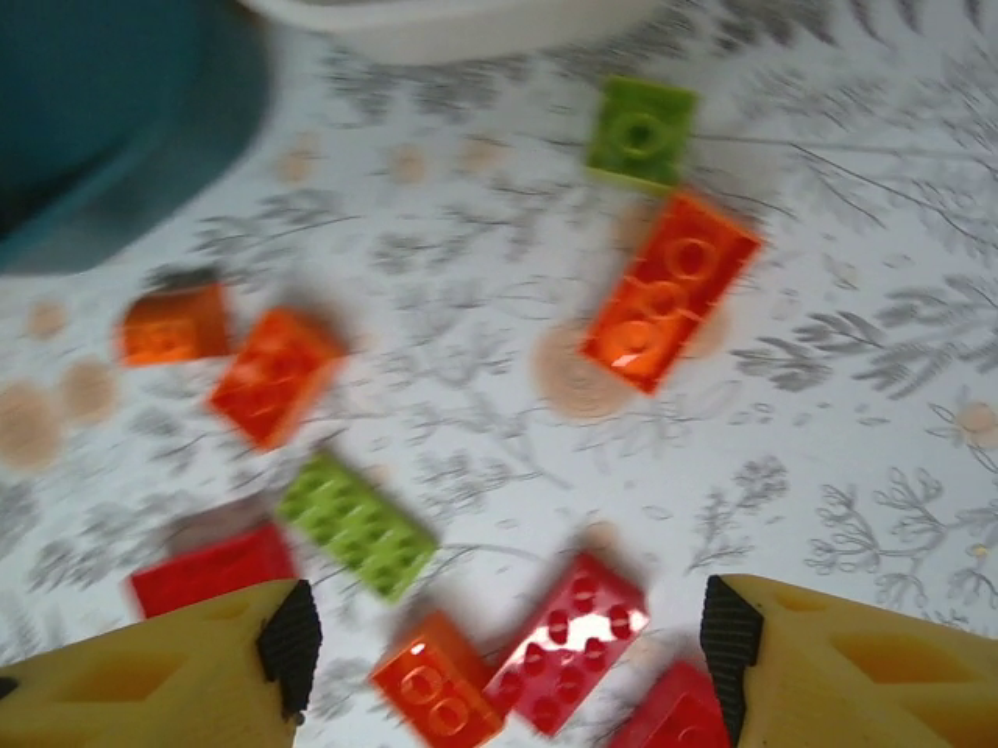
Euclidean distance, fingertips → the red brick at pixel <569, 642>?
147 millimeters

